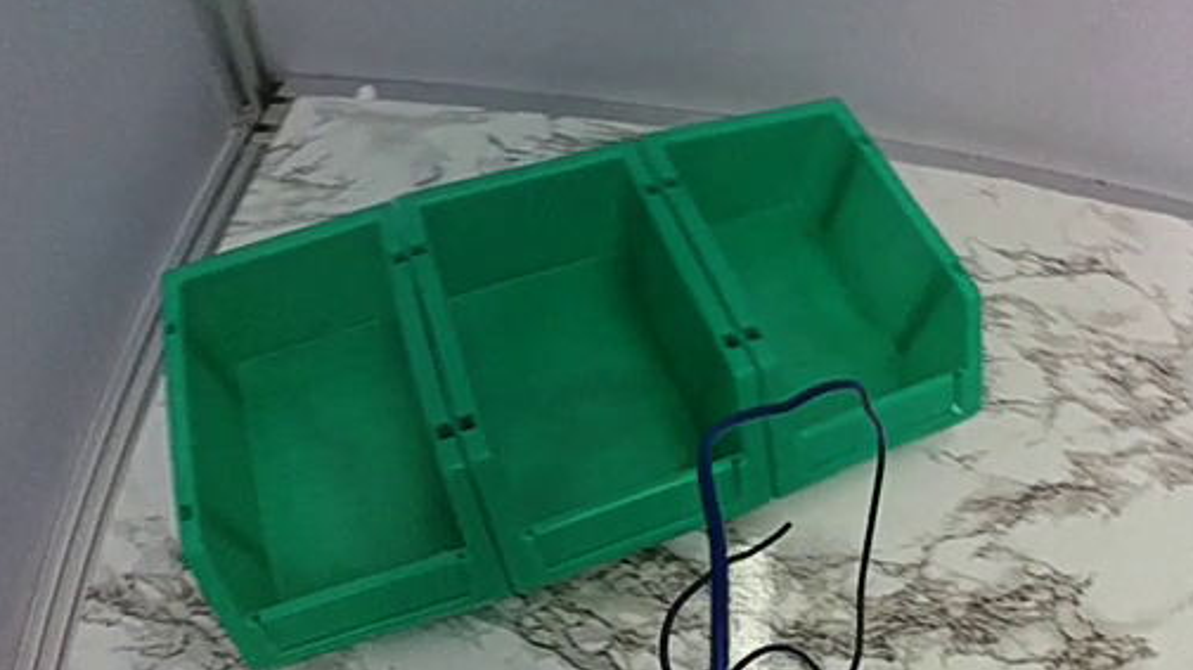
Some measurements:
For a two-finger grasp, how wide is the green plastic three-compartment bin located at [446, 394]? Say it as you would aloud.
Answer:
eighteen centimetres
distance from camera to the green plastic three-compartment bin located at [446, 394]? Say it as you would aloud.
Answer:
thirty centimetres
